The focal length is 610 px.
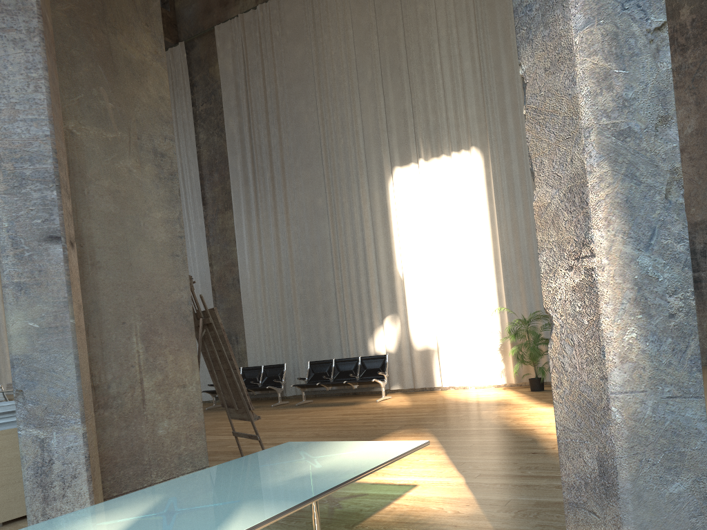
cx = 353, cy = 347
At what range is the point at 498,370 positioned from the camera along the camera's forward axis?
36.3 feet

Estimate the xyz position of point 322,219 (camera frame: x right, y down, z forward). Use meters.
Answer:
(-0.66, -2.70, 12.80)

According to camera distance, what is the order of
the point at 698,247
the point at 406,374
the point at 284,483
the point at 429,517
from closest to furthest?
the point at 284,483 → the point at 429,517 → the point at 698,247 → the point at 406,374

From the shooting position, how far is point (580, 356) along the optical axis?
1835 mm

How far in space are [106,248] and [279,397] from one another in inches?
323

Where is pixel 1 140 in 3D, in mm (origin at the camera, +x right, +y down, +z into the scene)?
(-1802, -1059, 3109)

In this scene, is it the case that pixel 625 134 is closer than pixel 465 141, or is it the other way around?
pixel 625 134

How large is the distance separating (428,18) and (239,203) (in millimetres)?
5555

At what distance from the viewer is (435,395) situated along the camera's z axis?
11.1m

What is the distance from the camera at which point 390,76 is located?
11829 mm

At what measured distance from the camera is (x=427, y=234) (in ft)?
37.9

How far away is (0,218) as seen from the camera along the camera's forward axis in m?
3.10

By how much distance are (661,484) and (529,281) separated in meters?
9.37

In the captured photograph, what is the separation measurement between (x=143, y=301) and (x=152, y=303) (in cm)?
8

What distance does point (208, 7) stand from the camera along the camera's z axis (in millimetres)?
14233

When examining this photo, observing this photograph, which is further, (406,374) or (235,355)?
(235,355)

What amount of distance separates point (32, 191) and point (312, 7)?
11.4 metres

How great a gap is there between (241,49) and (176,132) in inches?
102

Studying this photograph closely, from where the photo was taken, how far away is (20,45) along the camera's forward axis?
3139mm

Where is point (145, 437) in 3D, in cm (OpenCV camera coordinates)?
(-153, 67, 446)

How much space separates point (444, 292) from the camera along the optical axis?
455 inches

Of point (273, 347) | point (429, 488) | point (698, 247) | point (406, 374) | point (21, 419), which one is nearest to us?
point (21, 419)

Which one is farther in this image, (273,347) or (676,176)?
(273,347)
